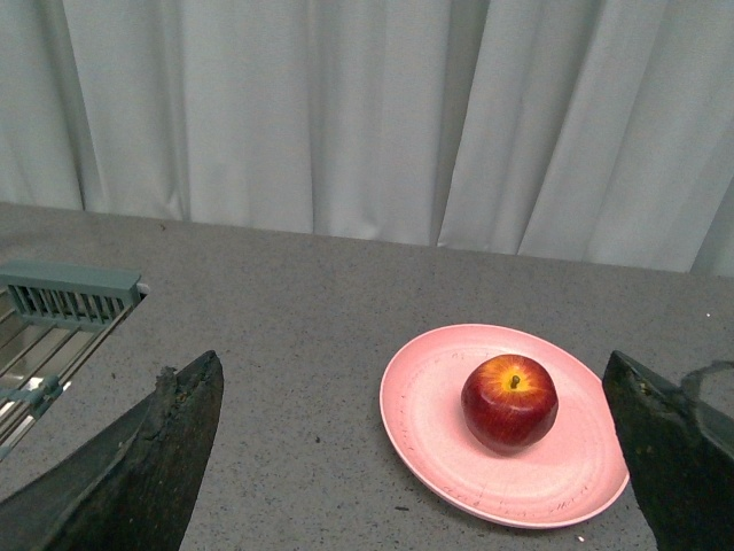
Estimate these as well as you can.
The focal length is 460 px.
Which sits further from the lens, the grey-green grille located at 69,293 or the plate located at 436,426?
The grey-green grille is more distant.
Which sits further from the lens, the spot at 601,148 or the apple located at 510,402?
The spot at 601,148 is more distant.
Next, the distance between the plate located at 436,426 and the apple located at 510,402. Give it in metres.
Around 0.085 metres, point to point.
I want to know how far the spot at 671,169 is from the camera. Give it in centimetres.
62.8 centimetres.
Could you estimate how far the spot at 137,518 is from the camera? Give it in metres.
I'd say 0.069 metres.
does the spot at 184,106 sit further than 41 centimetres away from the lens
Yes
